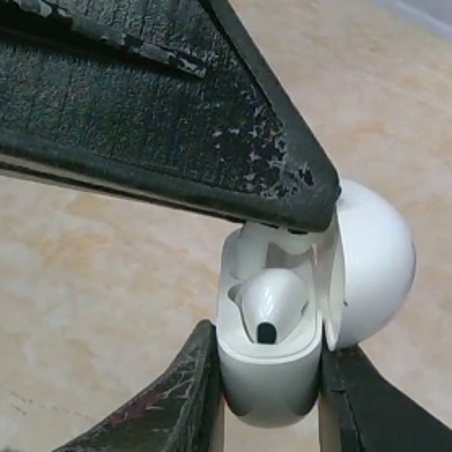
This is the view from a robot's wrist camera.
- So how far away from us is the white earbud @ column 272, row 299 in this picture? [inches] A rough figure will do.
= 5
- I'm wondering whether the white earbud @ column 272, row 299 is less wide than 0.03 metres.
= yes
